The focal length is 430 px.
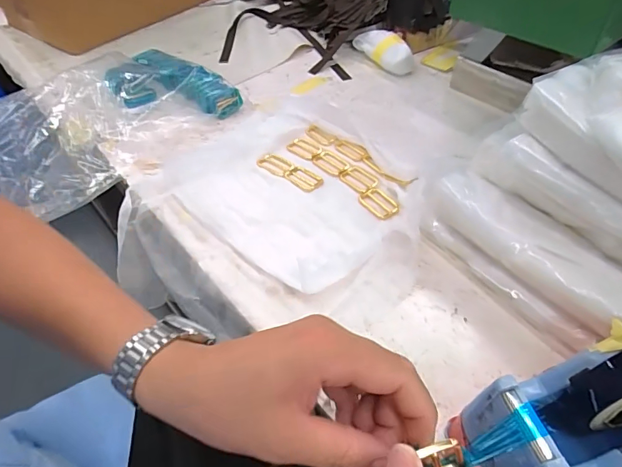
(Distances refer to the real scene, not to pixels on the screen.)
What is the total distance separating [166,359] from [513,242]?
0.294 meters

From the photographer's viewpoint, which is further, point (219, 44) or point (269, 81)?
point (219, 44)

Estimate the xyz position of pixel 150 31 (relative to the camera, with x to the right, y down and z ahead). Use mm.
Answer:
(-311, -392, 830)

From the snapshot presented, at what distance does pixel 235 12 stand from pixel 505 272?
74.0cm

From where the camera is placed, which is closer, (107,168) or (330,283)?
(330,283)

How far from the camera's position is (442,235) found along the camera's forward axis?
0.433 metres

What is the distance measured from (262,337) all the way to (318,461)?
72mm

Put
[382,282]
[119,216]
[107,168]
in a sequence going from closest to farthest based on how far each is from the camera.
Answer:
[382,282], [119,216], [107,168]

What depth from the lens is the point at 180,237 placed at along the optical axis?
469mm

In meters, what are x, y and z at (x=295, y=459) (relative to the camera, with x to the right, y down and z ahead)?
(-0.008, 0.122, 0.233)

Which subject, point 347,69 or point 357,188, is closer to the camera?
point 357,188

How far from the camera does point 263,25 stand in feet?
2.730

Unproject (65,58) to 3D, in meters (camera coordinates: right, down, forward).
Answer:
(-0.447, -0.318, 0.777)

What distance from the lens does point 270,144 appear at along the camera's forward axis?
559 mm

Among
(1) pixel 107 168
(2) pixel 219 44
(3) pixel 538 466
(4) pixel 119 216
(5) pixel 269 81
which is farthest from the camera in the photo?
(2) pixel 219 44

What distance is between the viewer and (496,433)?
0.814ft

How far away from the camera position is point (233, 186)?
504 millimetres

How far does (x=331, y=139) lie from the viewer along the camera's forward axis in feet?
1.880

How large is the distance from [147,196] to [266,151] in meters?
0.157

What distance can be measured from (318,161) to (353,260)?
180 millimetres

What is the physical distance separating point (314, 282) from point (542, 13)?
1.052ft

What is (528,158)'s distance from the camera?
0.363m

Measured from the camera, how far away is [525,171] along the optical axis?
375mm
